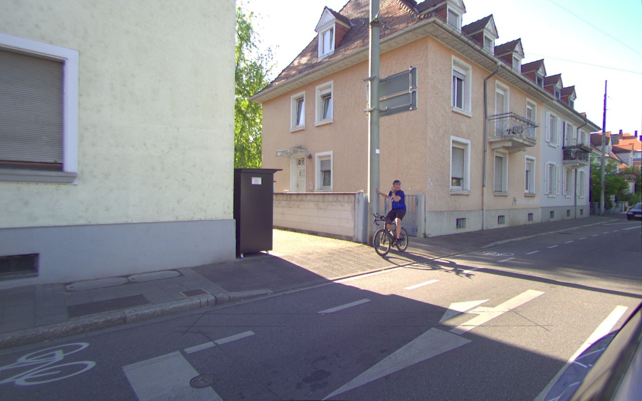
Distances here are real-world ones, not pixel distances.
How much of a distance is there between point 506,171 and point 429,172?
7.37 meters

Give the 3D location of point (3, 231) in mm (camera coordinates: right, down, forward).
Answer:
(-4557, 487, 4836)

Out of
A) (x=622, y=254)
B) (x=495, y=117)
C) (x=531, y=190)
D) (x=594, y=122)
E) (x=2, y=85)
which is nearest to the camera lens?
(x=2, y=85)

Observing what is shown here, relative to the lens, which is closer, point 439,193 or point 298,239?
point 298,239

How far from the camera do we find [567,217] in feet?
76.6

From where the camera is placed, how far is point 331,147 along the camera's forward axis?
16.0m

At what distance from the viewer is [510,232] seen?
1391 cm

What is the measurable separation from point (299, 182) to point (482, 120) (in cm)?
955

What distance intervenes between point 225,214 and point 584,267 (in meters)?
7.96

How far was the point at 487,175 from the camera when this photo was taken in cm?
1499

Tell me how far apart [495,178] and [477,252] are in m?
7.89

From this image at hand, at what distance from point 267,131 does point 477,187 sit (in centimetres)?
1222

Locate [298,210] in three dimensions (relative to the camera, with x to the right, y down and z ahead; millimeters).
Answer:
(-696, 484, 12394)

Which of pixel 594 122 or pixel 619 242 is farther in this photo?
pixel 594 122

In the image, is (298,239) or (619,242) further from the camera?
(619,242)

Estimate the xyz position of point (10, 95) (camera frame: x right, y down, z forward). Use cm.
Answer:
(-462, -148, 501)

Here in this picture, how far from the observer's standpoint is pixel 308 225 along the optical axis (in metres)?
11.9

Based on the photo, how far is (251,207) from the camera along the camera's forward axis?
295 inches

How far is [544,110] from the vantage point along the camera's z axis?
20326 mm

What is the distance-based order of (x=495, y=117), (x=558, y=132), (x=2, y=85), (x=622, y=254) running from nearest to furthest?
1. (x=2, y=85)
2. (x=622, y=254)
3. (x=495, y=117)
4. (x=558, y=132)

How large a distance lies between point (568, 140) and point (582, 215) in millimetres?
6770

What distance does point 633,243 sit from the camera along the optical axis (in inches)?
451

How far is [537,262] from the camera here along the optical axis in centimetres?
797
